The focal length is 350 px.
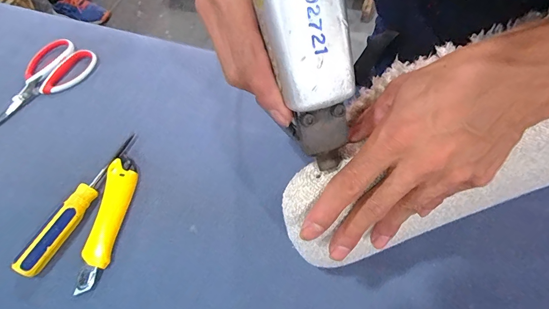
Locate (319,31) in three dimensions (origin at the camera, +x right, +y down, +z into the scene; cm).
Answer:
(2.3, -6.3, 17.9)

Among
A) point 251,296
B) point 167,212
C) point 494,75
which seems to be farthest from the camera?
point 167,212

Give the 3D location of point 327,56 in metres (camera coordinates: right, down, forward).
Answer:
(0.028, -0.052, 0.184)

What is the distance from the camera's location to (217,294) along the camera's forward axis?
0.38 m

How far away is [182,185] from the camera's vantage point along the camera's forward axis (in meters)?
0.44

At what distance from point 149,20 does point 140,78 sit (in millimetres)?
1325

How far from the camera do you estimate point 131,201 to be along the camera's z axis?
42.6 centimetres

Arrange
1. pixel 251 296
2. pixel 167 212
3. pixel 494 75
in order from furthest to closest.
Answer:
pixel 167 212 > pixel 251 296 > pixel 494 75

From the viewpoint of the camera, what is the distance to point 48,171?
0.46 meters

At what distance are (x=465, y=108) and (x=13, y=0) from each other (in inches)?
86.95

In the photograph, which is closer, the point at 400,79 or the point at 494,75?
the point at 494,75

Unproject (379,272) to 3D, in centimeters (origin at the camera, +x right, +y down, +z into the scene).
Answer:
(11.4, 12.9, 38.2)

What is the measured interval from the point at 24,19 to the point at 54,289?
0.50m

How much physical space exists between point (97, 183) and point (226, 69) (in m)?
0.30

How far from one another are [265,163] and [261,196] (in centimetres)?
4.6

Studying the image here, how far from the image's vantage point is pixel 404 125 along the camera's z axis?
211 mm

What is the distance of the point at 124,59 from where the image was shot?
55.6 cm

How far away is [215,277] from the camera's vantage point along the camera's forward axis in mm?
388

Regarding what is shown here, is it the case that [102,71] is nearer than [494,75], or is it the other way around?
[494,75]

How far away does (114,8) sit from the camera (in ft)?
5.75

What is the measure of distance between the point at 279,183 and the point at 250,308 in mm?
144

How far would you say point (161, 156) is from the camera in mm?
462

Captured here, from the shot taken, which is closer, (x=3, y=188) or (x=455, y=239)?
(x=455, y=239)
